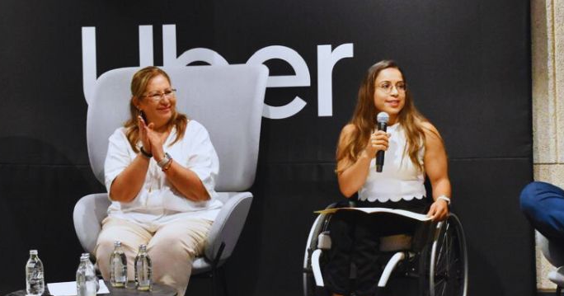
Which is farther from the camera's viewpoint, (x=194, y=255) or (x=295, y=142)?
(x=295, y=142)

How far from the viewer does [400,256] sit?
3605mm

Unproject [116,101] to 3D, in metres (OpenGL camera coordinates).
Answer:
(-0.74, 0.21, -4.43)

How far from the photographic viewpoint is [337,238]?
3.75 meters

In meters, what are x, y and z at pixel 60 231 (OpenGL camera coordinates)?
(-1.09, -0.41, -4.85)

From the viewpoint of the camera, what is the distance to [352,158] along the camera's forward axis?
396cm

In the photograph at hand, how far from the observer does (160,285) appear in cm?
364

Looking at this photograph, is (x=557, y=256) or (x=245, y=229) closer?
(x=557, y=256)

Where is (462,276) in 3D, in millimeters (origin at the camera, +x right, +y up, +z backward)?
(743, -528, -4047)

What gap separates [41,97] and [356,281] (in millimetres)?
1998

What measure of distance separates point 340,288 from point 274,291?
1.04 meters

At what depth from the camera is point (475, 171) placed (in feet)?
14.7

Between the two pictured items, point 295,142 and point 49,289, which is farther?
point 295,142

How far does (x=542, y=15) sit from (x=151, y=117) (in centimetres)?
182

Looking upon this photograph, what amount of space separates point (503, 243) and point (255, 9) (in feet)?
5.18

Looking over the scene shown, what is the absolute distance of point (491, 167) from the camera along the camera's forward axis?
4.46 m

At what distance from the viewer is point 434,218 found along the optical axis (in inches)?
143

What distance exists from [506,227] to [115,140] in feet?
5.87

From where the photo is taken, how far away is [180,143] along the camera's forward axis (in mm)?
4175

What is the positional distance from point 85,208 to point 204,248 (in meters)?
0.56

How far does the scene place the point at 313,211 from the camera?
430cm
